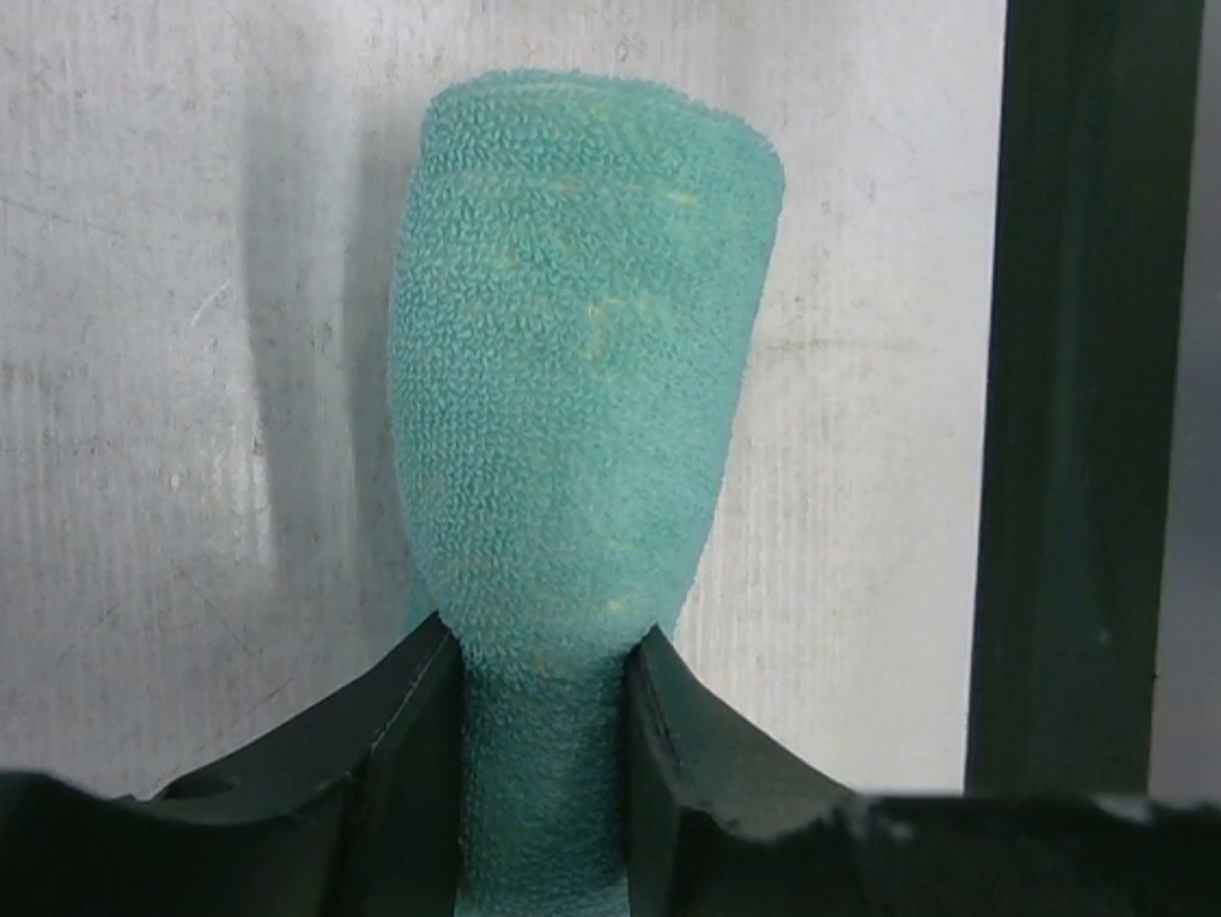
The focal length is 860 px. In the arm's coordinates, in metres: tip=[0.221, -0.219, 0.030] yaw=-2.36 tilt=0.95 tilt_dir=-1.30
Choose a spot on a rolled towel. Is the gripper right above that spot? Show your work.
Rolled towel: at (583, 370)
Where the gripper would land: (483, 609)
Gap right in the picture ~ -0.015 m, ignoring height (the point only appears right of the landing spot because of the viewpoint)
Gap up in the picture ~ 0.042 m
Picture right, in the arm's axes = (cos(yaw), sin(yaw)) = (cos(-2.36), sin(-2.36)) = (-0.710, -0.704)
Picture up, in the arm's axes = (-sin(yaw), cos(yaw)) = (0.704, -0.710)
Move = gap right * picture right + gap up * picture up = -0.015 * (-0.710, -0.704) + 0.042 * (0.704, -0.710) = (0.040, -0.019) m
Target = tip + move = (0.221, -0.219) + (0.040, -0.019) = (0.261, -0.238) m
Length of the move = sqrt(0.040**2 + (-0.019)**2) = 0.044 m
Lined up (within 0.02 m)? 0.044 >= 0.02, so no
